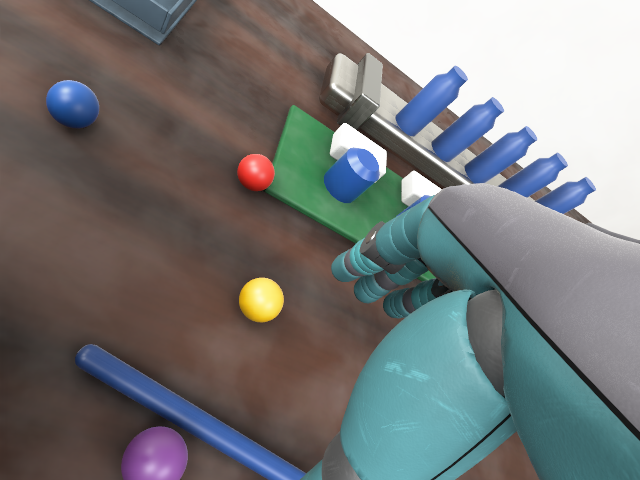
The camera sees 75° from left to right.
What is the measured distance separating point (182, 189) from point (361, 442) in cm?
23.9

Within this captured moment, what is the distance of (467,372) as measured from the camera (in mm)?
75

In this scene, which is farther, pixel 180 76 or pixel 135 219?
pixel 180 76

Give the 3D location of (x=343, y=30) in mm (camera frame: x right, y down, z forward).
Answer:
(32, -285, 573)

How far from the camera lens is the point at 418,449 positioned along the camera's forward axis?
0.080 metres

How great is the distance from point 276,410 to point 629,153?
1141 mm

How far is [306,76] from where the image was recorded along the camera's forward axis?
0.457 m

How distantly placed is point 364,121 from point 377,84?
0.142 feet

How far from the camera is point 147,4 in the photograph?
0.322 meters

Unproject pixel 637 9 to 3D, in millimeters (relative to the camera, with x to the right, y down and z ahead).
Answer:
(598, -434, 793)

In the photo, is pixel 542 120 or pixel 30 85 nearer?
pixel 30 85

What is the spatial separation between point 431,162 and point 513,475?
312 millimetres

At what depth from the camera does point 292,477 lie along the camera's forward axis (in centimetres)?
22.4

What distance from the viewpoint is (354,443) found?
0.090 m

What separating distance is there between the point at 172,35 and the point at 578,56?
85.8cm

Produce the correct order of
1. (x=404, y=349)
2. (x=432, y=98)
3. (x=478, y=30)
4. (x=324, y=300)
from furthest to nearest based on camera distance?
(x=478, y=30) → (x=432, y=98) → (x=324, y=300) → (x=404, y=349)

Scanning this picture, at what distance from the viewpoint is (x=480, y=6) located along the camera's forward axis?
2.701 feet

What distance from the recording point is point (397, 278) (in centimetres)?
19.1

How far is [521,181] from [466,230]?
1.478 ft

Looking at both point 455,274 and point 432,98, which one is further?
point 432,98

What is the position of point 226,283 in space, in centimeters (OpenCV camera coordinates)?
(-6.1, 2.8, 27.2)

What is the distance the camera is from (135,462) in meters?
0.178

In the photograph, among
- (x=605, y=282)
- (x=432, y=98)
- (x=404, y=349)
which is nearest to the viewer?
(x=605, y=282)
